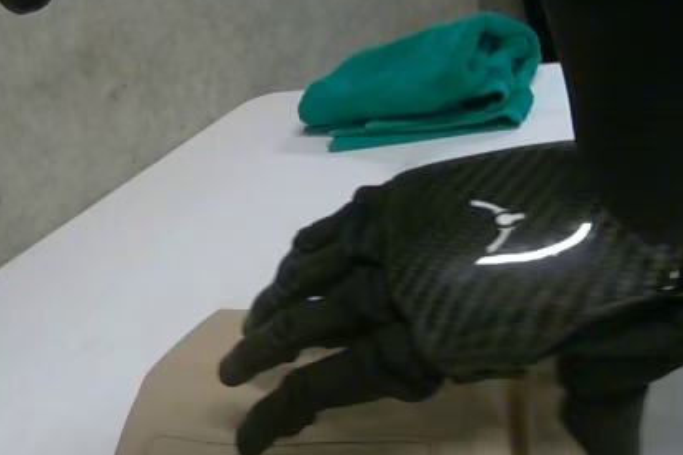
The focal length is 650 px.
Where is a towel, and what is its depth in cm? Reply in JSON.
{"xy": [455, 78], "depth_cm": 59.8}
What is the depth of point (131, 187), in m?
0.805
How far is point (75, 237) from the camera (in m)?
0.714
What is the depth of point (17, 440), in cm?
41.2
